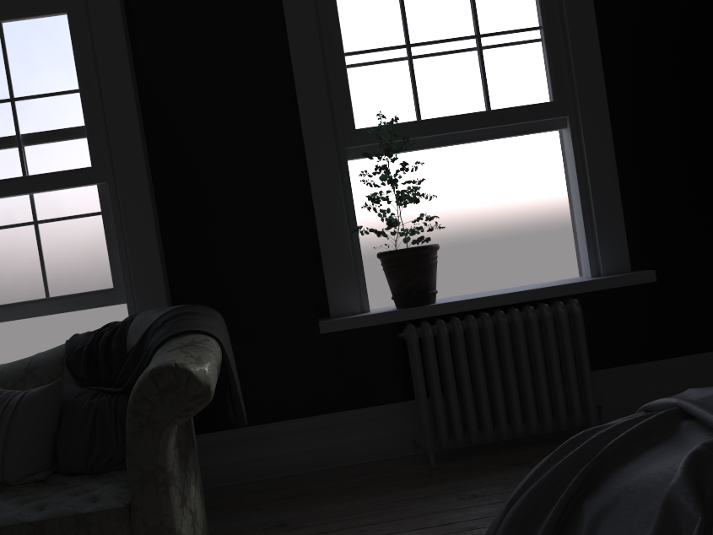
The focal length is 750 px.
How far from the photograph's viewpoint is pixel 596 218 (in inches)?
178

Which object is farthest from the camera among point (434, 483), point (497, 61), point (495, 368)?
point (497, 61)

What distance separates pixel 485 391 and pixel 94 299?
235cm

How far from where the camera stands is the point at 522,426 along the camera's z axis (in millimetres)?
4255

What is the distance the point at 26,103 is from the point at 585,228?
3.39m

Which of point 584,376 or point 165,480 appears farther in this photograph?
point 584,376

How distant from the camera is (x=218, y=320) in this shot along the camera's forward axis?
3.44m

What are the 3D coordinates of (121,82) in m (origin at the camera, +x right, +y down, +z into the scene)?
(-1.36, -1.07, 4.36)

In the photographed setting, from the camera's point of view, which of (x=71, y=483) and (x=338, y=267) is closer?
(x=71, y=483)

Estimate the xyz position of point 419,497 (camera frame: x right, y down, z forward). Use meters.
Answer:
(0.32, 1.16, 3.74)

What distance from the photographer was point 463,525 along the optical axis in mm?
3270

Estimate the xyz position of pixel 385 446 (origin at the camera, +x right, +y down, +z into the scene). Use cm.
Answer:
(18, 109, 454)

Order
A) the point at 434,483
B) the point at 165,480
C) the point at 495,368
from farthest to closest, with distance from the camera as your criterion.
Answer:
1. the point at 495,368
2. the point at 434,483
3. the point at 165,480

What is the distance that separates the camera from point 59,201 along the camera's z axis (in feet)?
14.6

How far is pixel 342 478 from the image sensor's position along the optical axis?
14.1 ft

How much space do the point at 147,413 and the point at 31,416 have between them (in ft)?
2.95

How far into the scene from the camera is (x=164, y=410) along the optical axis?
9.34ft

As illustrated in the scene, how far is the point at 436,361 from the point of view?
423cm

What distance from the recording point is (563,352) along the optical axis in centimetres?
437

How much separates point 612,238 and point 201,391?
2793 millimetres

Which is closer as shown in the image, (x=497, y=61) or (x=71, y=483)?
(x=71, y=483)

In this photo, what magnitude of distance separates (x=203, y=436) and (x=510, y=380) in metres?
1.86

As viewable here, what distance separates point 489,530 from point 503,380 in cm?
225
